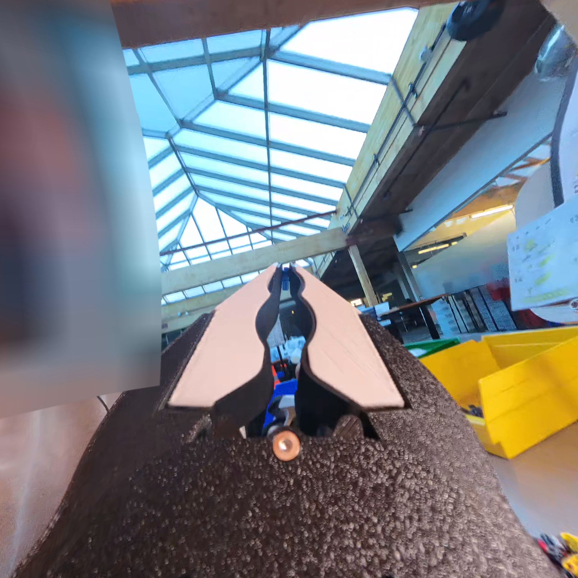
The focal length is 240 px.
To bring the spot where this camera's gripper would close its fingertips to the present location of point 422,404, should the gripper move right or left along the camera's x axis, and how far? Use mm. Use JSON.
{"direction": "right", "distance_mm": 35}

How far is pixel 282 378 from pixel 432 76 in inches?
153.48

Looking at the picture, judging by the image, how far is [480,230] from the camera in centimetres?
424.7

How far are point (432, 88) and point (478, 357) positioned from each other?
11.781 feet

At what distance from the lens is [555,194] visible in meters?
0.331

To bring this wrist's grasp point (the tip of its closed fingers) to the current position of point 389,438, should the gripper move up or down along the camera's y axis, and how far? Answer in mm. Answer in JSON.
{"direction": "down", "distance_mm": 49}

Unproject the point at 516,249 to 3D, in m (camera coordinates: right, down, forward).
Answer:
(0.355, -0.061, 0.379)

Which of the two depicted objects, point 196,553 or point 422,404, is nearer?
point 196,553

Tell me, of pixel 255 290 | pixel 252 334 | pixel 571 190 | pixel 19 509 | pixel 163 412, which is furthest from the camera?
pixel 571 190

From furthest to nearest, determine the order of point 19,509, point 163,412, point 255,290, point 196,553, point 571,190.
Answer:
point 571,190 > point 19,509 > point 255,290 > point 163,412 > point 196,553

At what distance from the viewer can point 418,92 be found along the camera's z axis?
303.5cm

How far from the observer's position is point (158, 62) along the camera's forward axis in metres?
3.386

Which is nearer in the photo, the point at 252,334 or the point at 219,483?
the point at 219,483

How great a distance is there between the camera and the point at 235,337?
8.3 centimetres

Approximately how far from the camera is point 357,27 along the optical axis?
2.982 meters

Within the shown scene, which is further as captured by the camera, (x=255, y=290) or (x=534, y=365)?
(x=534, y=365)

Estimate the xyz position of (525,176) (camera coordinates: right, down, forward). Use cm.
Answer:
(341.2, -162.0, 349.5)

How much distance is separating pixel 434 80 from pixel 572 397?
370.6 cm

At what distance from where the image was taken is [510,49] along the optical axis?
271.6cm

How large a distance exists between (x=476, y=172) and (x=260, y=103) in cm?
373.0

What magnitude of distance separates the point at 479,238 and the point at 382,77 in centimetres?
305.9

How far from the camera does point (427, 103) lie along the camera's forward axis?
2939mm

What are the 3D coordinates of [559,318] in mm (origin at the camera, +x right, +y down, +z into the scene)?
(343, 37, 308)

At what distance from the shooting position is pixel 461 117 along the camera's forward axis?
3532 mm

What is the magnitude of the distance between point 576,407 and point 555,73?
352.1 cm

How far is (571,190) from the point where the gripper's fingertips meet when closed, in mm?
411

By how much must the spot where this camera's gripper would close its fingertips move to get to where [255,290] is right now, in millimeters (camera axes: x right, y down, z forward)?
(-15, 15, -45)
